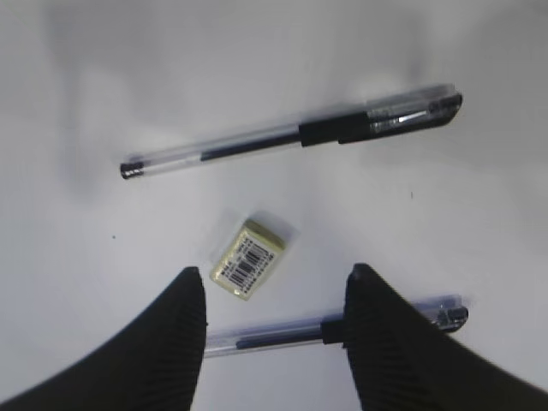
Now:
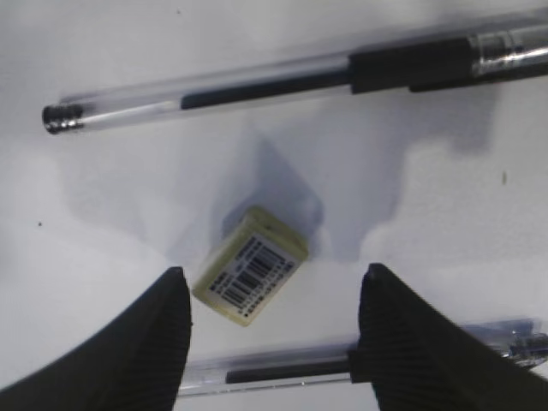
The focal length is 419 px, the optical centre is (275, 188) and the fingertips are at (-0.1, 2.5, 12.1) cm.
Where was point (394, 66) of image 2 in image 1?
[324, 129]
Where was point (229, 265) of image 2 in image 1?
[232, 257]
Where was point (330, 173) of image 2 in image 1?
[295, 195]
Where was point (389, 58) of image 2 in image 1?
[321, 125]
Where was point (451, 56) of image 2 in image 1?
[357, 123]
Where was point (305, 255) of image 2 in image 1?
[282, 249]
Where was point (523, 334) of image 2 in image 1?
[447, 306]
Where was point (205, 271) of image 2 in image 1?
[217, 262]
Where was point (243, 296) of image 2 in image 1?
[243, 278]
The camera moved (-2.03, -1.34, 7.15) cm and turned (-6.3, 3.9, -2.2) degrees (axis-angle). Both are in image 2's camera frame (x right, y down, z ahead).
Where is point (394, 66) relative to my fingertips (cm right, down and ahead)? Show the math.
Same point in image 1: (324, 129)
Lens distortion: small
Without the rotation = (324, 129) rotated by (6.3, -3.9, 2.2) degrees = (299, 83)
Parallax in x = 299 - 394 = -95 px
Pixels from centre = 299 - 275 = 24 px
Depth = (focal length × move right - pixels from centre × move ahead) / parallax = (419 × (-2.03) - 24 × 7.15) / (-95) = (-850.57 - 171.6) / (-95) = -1022.17 / (-95) = 10.8 cm
Right of the camera = (x - centre x) × depth / focal length = (394 - 275) × 10.8 / 419 = 3.1 cm
Down from the camera = (y - centre y) × depth / focal length = (66 - 188) × 10.8 / 419 = -3.1 cm
Offset = (right, down, depth) - fingertips = (3.1, -3.1, 10.8) - (-0.1, 2.5, 12.1) = (3.2, -5.6, -1.3) cm
Would closing now pinch that exact spot? no
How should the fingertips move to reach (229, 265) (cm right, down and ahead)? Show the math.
Same point in image 1: (232, 257)
Lens distortion: small
Without the rotation = (232, 257) rotated by (6.3, -3.9, 2.2) degrees = (202, 209)
Parallax in y = 209 - 265 = -56 px
Pixels from centre = 209 - 188 = 21 px
Depth = (focal length × move down - pixels from centre × move ahead) / parallax = (419 × (-1.34) - 21 × 7.15) / (-56) = (-561.46 - 150.15) / (-56) = -711.61 / (-56) = 12.7 cm
Right of the camera = (x - centre x) × depth / focal length = (229 - 275) × 12.7 / 419 = -1.4 cm
Down from the camera = (y - centre y) × depth / focal length = (265 - 188) × 12.7 / 419 = 2.3 cm
Offset = (right, down, depth) - fingertips = (-1.4, 2.3, 12.7) - (-0.1, 2.5, 12.1) = (-1.3, -0.2, 0.6) cm
Would closing now pinch that exact spot? maybe
